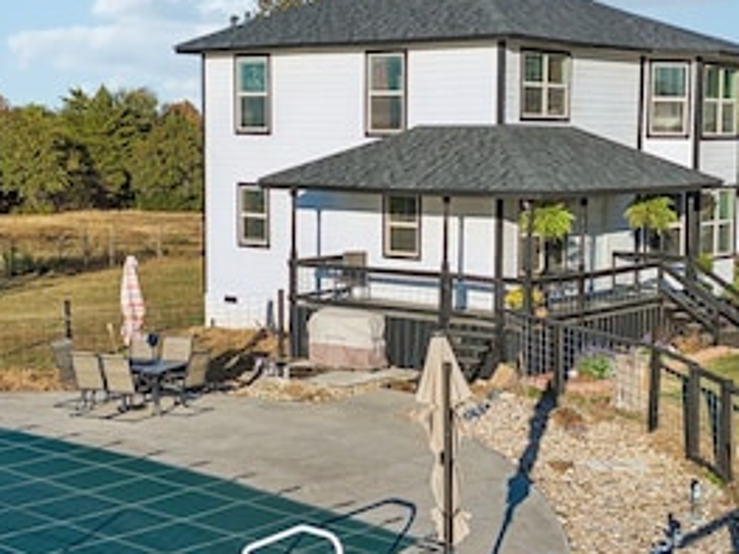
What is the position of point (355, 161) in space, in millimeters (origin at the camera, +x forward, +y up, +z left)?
(22925, 2151, 249)

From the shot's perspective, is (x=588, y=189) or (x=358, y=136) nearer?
(x=588, y=189)

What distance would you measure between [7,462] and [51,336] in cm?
1007

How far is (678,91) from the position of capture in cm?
2687

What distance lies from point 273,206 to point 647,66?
8.60 metres

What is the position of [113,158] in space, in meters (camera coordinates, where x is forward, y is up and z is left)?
(61.50, 5.85, 12.61)

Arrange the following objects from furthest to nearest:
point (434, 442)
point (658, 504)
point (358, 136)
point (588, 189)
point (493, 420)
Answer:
point (358, 136), point (588, 189), point (493, 420), point (658, 504), point (434, 442)

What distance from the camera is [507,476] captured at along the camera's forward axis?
1369 cm

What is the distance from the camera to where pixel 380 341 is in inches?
828

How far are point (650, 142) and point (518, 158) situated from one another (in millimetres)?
6646

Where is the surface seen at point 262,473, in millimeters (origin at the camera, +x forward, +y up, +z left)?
(13833, -2205, 1188)

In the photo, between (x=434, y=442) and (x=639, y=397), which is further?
(x=639, y=397)

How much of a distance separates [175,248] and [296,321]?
22.6 meters

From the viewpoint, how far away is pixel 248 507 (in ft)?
41.1

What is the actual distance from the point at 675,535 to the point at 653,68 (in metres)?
16.9

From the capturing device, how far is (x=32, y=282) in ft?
117

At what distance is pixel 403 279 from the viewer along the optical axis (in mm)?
23280

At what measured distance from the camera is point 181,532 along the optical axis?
11.7 meters

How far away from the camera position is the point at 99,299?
31003mm

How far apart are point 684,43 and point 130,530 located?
1862cm

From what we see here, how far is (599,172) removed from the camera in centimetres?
2195

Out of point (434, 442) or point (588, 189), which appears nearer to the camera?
point (434, 442)

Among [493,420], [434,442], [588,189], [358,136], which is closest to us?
[434,442]
